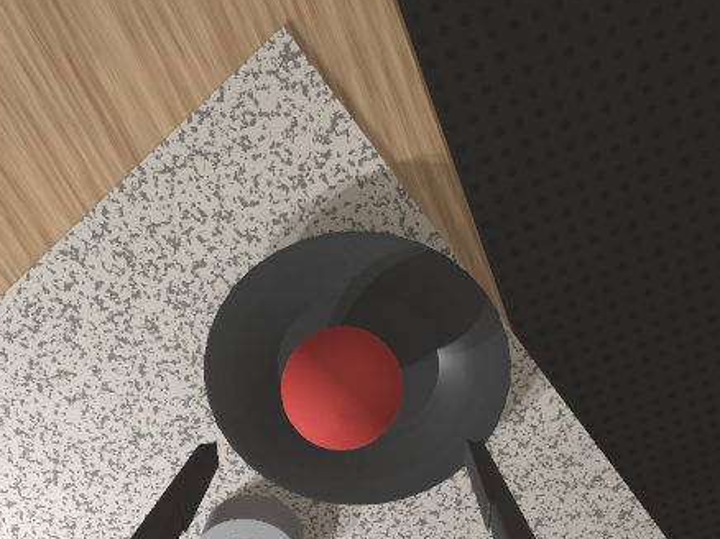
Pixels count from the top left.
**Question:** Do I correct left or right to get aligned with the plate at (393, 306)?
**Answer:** right

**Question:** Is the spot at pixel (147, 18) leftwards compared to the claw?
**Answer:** Yep.

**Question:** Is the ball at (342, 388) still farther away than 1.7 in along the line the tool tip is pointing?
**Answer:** Nope.

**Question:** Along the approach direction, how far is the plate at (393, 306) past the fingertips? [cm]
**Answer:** About 8 cm along the axis.

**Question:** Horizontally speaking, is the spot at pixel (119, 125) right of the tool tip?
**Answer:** Nope.

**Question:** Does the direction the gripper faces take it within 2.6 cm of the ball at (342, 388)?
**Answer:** Yep.

